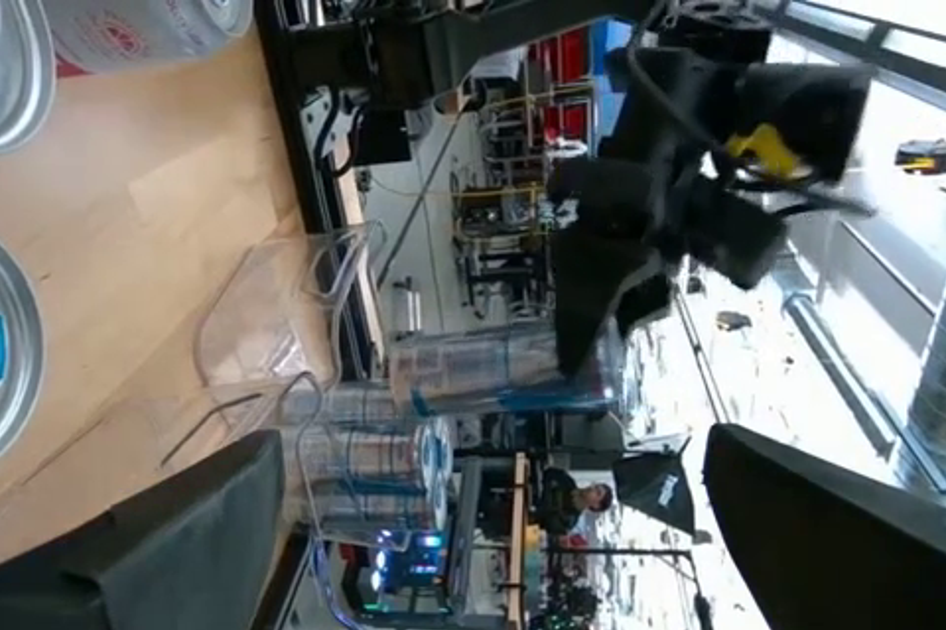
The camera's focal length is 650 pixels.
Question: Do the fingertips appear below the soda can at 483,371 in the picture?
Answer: yes

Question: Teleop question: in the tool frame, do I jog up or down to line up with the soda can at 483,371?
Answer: down

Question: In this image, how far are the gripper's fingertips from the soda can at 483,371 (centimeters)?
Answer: 28.8 centimetres

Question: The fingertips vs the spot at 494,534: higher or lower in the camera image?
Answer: higher

